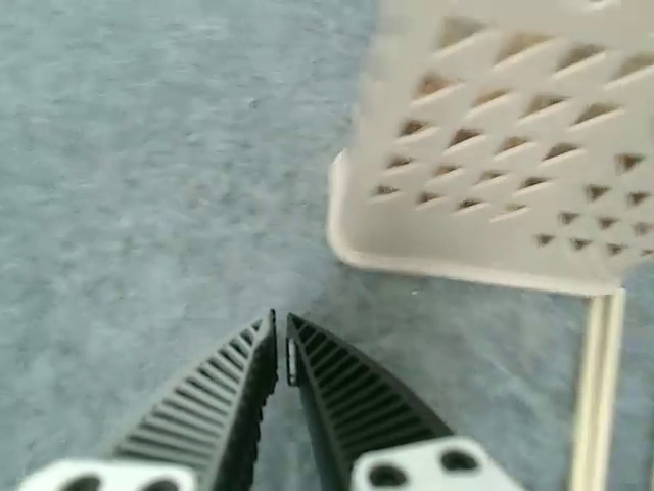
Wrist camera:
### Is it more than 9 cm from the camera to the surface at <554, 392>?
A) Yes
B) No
A

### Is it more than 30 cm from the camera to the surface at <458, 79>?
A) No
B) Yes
A

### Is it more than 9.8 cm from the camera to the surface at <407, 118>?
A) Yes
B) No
A

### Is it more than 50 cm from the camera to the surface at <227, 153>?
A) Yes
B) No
B

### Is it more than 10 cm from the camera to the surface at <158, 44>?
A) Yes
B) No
A

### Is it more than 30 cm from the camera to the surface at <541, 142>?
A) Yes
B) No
B

